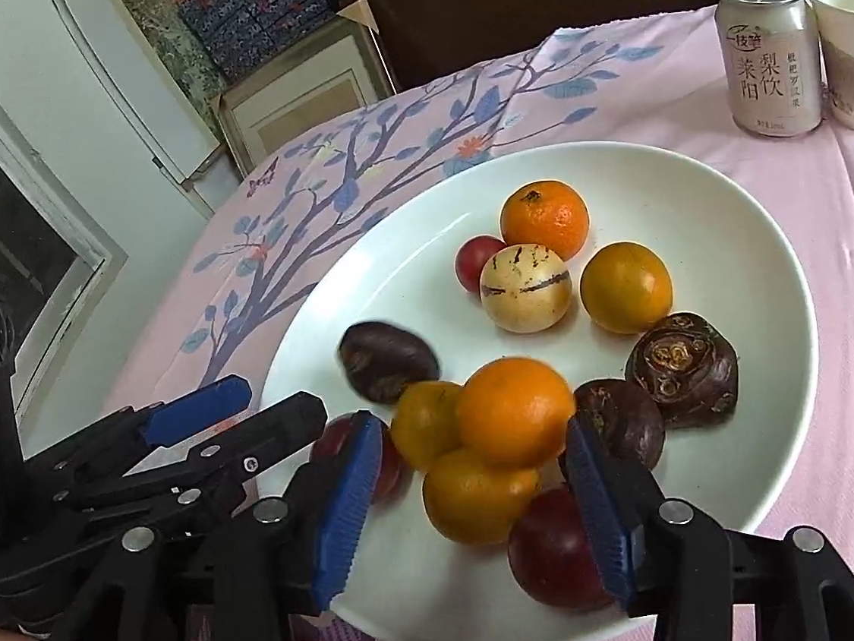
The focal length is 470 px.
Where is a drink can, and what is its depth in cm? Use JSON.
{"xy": [767, 61], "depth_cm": 19.5}
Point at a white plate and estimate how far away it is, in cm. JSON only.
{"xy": [737, 243], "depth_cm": 17.6}
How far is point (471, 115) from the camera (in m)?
0.403
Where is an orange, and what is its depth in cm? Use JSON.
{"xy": [517, 414], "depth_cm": 13.2}
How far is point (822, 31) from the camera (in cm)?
17.5
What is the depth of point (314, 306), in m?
0.265
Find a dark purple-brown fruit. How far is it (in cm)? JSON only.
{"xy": [388, 361], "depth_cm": 19.7}
